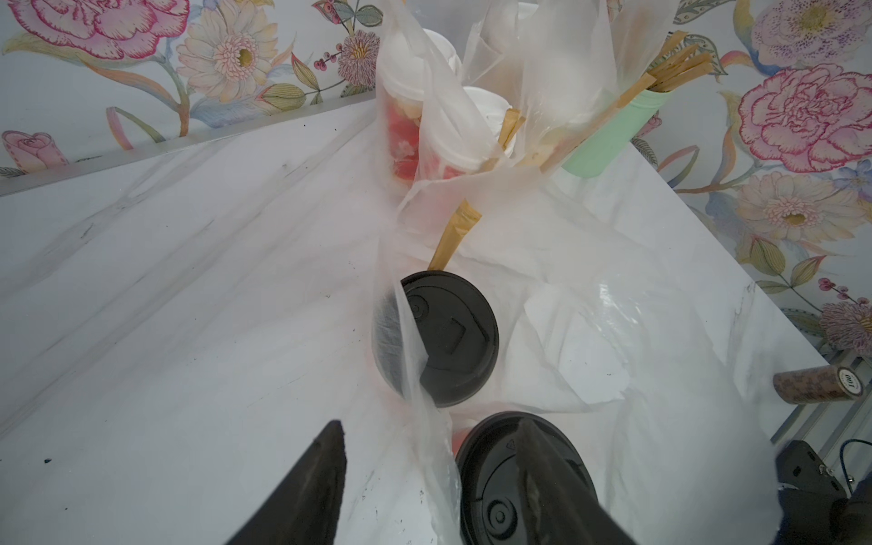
sideways and up-down TCP shift to the bagged stick at (455,236) = 15 millimetres right, 15 millimetres up.
the bagged stick at (455,236) offset from the fingertips along pointing direction = 122 millimetres.
